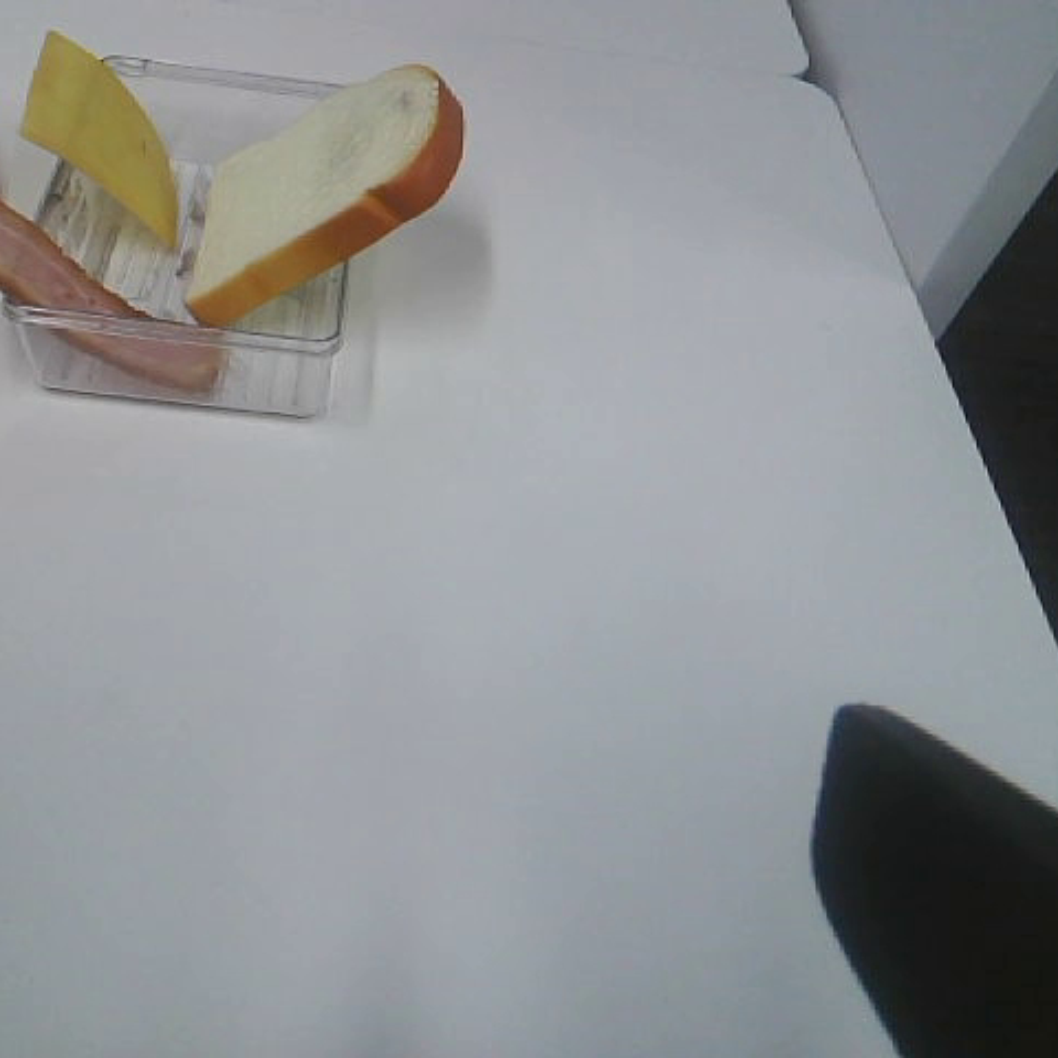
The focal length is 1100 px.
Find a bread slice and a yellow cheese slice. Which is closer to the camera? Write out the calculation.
Bread slice: at (369, 159), depth ≈ 44.4 cm
Yellow cheese slice: at (84, 115), depth ≈ 49.1 cm
Compare the depths: 44.4 < 49.1
Answer: bread slice
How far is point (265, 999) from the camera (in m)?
0.317
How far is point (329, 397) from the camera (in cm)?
45.1
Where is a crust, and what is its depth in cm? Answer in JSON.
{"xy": [397, 199], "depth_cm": 42.8}
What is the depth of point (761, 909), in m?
0.344
